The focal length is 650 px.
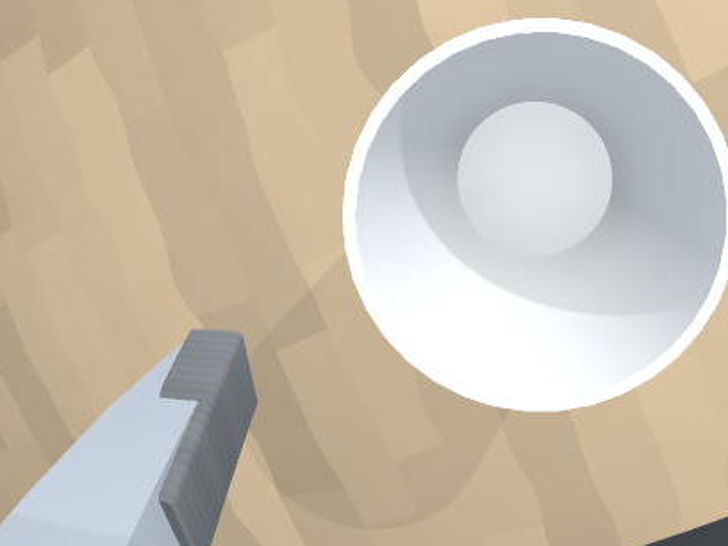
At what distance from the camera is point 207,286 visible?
0.27 m

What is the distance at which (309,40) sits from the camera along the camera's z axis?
0.780 ft

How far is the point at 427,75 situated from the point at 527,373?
0.08 meters

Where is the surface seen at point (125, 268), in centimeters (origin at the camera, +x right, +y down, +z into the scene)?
(-10.8, -0.1, 28.2)

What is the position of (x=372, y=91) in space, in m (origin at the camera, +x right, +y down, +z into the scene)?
(0.002, -0.067, 0.237)

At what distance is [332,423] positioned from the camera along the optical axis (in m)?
0.28

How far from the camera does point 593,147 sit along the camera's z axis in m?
0.22

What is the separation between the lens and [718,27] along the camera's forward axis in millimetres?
200

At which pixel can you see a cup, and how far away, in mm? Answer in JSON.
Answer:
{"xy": [541, 215], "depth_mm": 229}

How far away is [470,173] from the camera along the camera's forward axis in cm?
23.2

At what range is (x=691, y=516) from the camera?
0.25m

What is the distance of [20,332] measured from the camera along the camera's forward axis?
30.9 cm
